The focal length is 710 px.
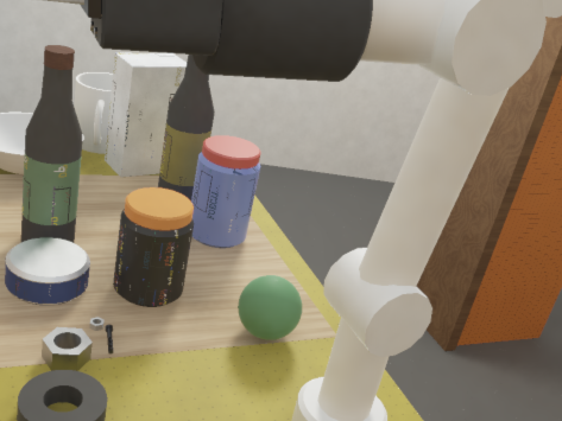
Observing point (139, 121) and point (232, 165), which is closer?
point (232, 165)

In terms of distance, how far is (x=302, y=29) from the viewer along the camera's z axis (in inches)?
13.58

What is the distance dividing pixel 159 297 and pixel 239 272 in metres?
0.134

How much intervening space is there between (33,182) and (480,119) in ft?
1.579

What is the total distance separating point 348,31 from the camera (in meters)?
0.352

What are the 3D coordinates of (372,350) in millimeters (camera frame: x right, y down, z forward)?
(70, 108, 551)

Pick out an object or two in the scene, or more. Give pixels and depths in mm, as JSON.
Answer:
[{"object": "ball", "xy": [270, 307], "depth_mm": 702}, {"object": "bottle", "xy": [52, 154], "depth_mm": 740}]

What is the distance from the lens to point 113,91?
39.27 inches

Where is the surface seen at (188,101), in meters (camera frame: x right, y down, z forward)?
(-0.116, -0.137, 0.889)

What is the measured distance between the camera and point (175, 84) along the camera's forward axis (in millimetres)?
991

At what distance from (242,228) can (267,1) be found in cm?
56.6

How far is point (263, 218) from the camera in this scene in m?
0.986

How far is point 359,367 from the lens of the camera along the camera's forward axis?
57.6 centimetres

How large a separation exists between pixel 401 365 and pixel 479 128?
1.777 m

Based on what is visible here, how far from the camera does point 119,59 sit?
97.0 cm

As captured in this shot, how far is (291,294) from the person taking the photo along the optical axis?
0.716 meters
